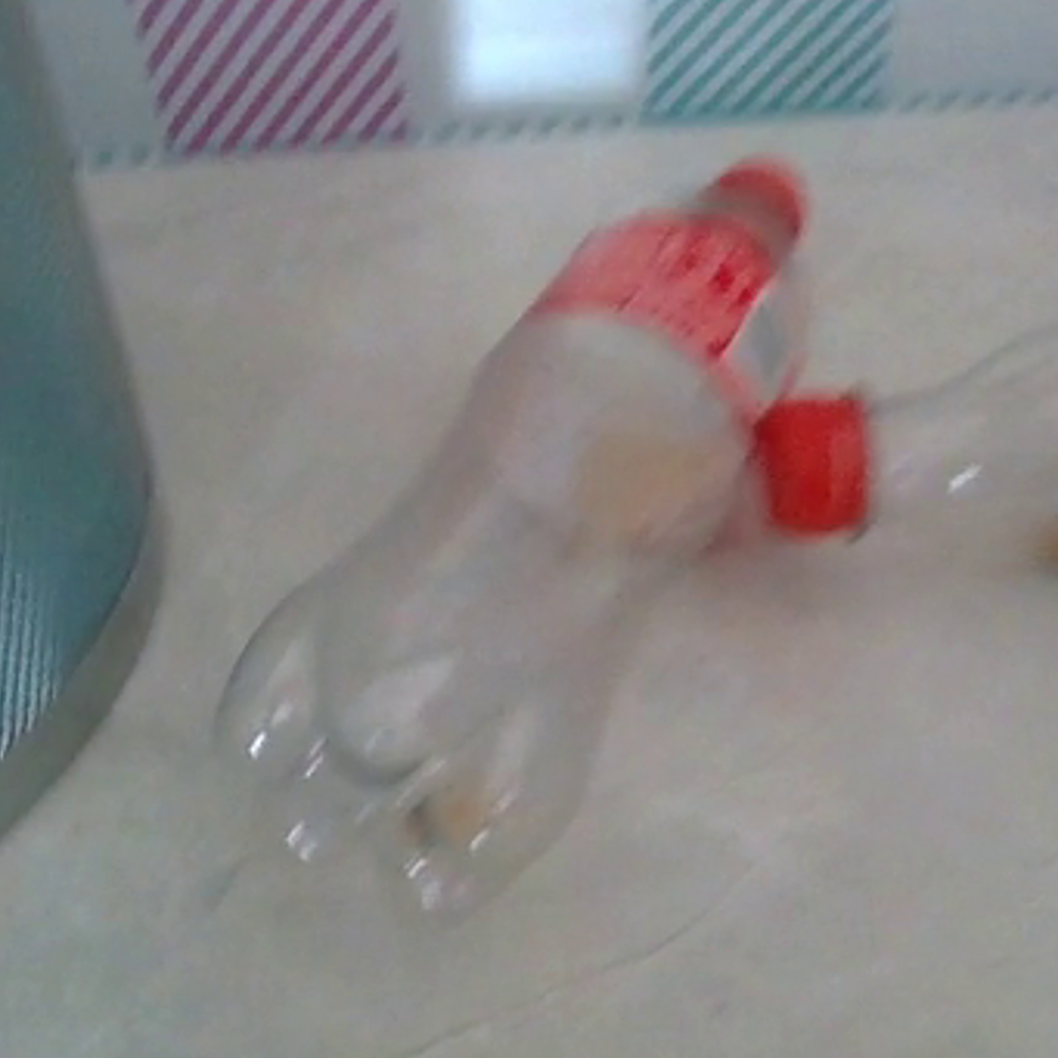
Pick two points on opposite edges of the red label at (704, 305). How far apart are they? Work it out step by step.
Actual size ≈ 5.3 cm
Opposite edges: (588, 242), (792, 353)
Size in pixels = sqrt((792 - 588)^2 + (353 - 242)^2) = 232 px
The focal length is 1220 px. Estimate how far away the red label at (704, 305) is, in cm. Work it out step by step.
Depth = focal length * actual size / size in pixels = 1220 * 5.3 / 232 = 27.9 cm
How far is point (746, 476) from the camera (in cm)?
26.6
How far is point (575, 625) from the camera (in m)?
0.239
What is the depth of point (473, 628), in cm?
21.3
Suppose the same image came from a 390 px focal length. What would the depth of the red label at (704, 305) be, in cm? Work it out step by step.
Depth = focal length * actual size / size in pixels = 390 * 5.3 / 232 = 8.9 cm
